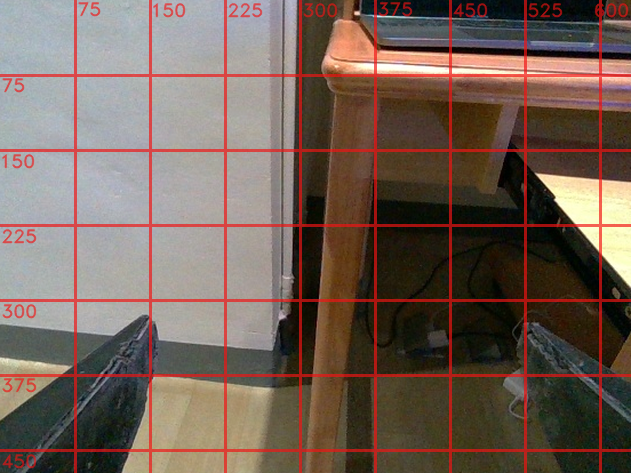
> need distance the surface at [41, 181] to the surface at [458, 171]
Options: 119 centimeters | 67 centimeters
67 centimeters
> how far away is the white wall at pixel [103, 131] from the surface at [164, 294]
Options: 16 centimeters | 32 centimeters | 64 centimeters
32 centimeters
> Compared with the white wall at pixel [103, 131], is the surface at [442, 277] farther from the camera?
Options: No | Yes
Yes
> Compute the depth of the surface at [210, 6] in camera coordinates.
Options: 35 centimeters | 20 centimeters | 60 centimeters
60 centimeters
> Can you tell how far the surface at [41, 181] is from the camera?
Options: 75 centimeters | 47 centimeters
75 centimeters
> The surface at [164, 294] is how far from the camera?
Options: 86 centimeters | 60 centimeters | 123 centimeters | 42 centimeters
86 centimeters
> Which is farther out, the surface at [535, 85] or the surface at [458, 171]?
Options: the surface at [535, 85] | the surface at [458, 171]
the surface at [458, 171]
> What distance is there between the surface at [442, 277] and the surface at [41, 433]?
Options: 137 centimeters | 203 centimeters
137 centimeters
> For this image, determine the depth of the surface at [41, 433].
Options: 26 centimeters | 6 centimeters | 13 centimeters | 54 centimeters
6 centimeters
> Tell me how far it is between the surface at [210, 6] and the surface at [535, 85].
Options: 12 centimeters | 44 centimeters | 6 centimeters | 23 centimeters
44 centimeters
